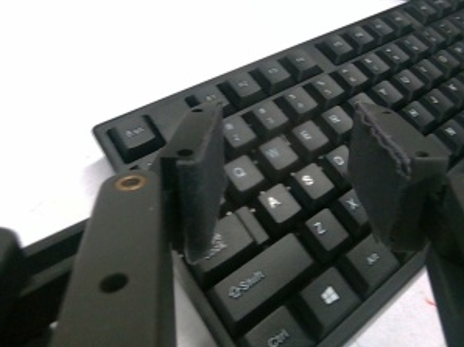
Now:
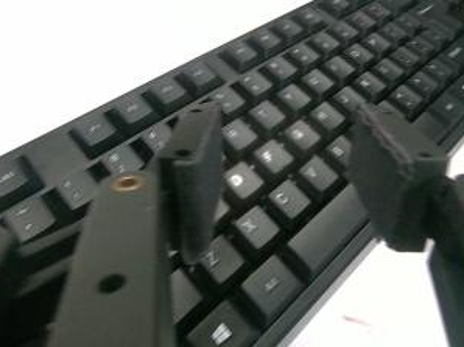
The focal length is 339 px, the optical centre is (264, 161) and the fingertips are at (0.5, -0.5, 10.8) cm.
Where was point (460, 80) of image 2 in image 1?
out of view
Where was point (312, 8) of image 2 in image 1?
[400, 12]
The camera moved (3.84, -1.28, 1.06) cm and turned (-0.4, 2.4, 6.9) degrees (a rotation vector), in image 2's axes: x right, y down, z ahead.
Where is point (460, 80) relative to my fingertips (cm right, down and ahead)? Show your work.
In image 1: out of view, so can't triangulate
Depth by eye ≈ 19.9 cm
Right of the camera ≈ 11.6 cm
Down from the camera ≈ -4.9 cm
Offset = (right, down, depth) - fingertips = (11.6, -4.9, 19.9) - (0.5, -0.5, 10.8) = (11.1, -4.4, 9.1) cm
If I closed now, would that point be between the fingertips? no
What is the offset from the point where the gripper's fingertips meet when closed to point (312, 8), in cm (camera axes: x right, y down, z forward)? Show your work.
In image 1: (400, 12)
Lens distortion: small
Without the rotation = (400, 12) rotated by (0.4, -2.4, -6.9) degrees = (366, -3)
Parallax in x = 366 - 312 = 54 px
Pixels from centre = 366 - 264 = 102 px
Depth = (focal length * move right - pixels from centre * move ahead) / parallax = (339 * 3.84 - 102 * 1.06) / 54 = (1301.76 - 108.12) / 54 = 1193.64 / 54 = 22.1 cm
Right of the camera = (x - centre x) * depth / focal length = (312 - 264) * 22.1 / 339 = 3.1 cm
Down from the camera = (y - centre y) * depth / focal length = (8 - 161) * 22.1 / 339 = -10.0 cm
Offset = (right, down, depth) - fingertips = (3.1, -10.0, 22.1) - (0.5, -0.5, 10.8) = (2.6, -9.5, 11.3) cm
If I closed now, would that point be between the fingertips? no
